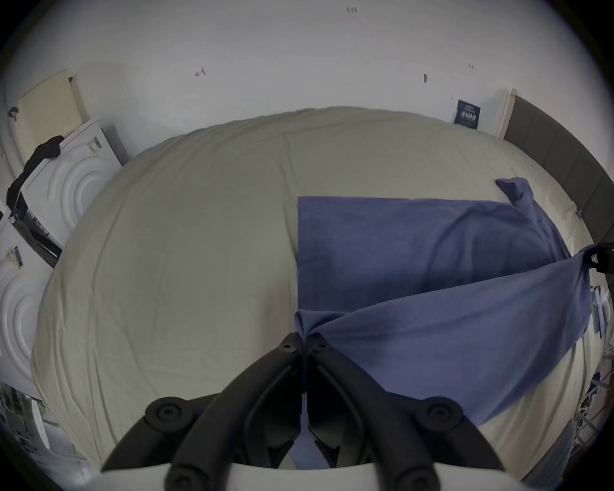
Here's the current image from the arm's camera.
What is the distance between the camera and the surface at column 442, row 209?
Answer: Estimated at 0.252 m.
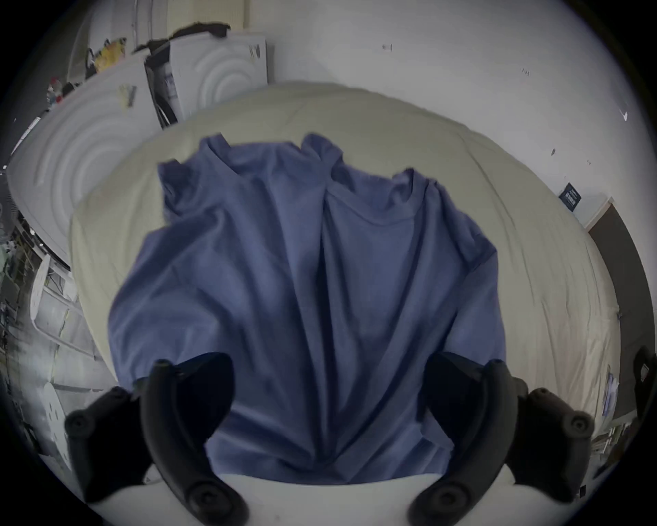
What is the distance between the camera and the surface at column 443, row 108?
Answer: Estimated at 0.628 m.
